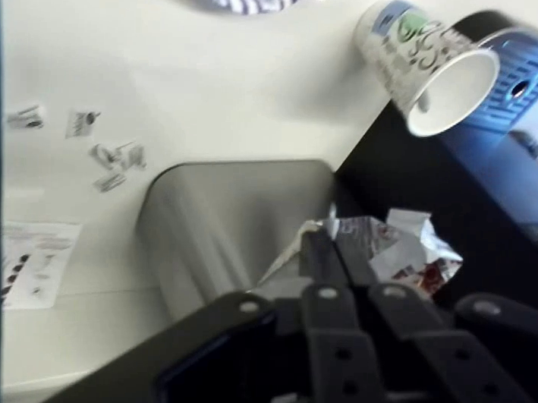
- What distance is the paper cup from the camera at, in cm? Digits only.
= 45.1
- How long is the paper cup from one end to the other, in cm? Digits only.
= 12.5
